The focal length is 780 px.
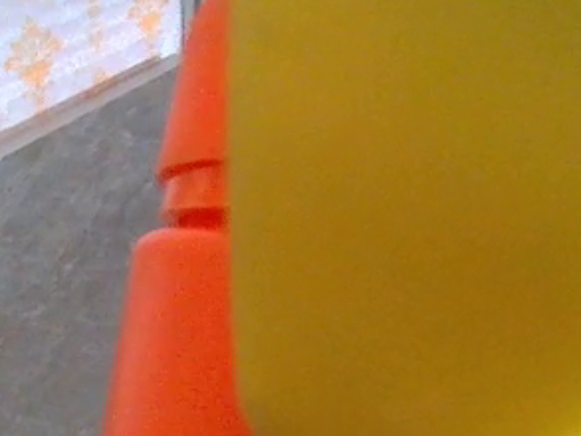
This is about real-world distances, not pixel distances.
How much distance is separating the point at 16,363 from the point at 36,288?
0.200 ft

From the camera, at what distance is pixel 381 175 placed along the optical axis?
0.125ft

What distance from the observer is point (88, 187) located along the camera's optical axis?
54.5 cm

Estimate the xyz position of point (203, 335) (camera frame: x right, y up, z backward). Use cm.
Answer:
(-0.6, -0.9, -5.7)

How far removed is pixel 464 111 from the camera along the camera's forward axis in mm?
35

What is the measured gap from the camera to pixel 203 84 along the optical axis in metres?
0.066

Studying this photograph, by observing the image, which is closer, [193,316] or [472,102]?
[472,102]

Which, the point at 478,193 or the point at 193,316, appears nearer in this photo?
the point at 478,193

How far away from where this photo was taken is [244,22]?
38 millimetres

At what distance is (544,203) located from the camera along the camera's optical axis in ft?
0.117

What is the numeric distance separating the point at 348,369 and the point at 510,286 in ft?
0.037

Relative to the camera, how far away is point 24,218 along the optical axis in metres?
0.507

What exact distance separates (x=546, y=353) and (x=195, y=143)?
34mm

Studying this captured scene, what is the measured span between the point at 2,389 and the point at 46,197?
17.6 centimetres

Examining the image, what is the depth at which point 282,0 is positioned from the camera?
3.6 cm

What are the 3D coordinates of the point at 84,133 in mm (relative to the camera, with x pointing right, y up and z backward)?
(-155, 62, -605)

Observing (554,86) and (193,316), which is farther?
(193,316)

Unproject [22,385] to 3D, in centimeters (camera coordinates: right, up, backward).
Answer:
(-13.4, -8.4, -38.9)

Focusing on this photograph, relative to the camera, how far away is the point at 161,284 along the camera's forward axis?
2.38 inches

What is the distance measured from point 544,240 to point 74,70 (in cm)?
67.1
